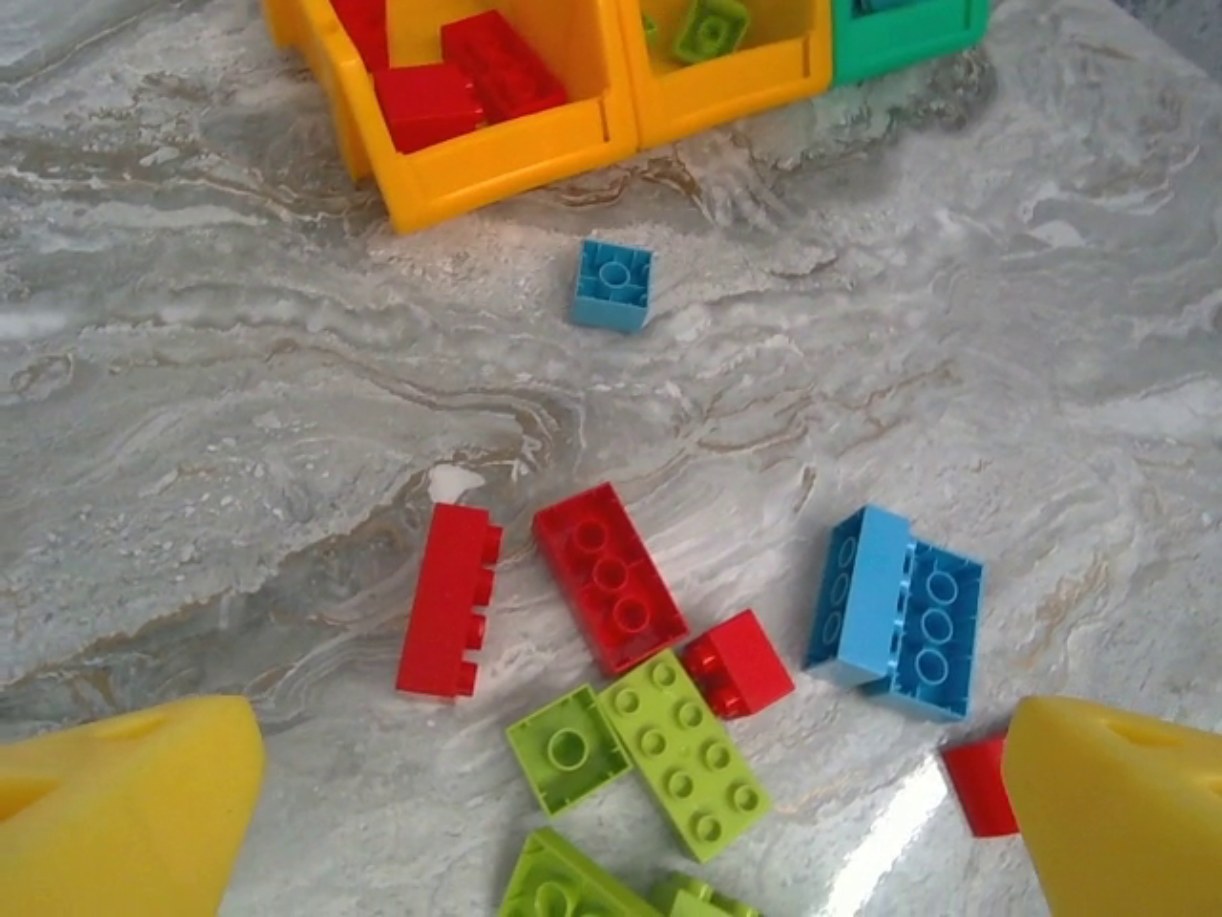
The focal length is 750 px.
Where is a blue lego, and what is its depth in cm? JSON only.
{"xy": [613, 276], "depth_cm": 32.9}
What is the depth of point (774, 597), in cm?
30.2
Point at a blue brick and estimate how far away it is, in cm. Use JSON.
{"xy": [860, 610], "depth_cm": 27.3}
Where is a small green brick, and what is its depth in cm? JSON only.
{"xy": [697, 774], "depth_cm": 25.1}
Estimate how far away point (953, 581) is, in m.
0.295
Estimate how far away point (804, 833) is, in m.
0.268
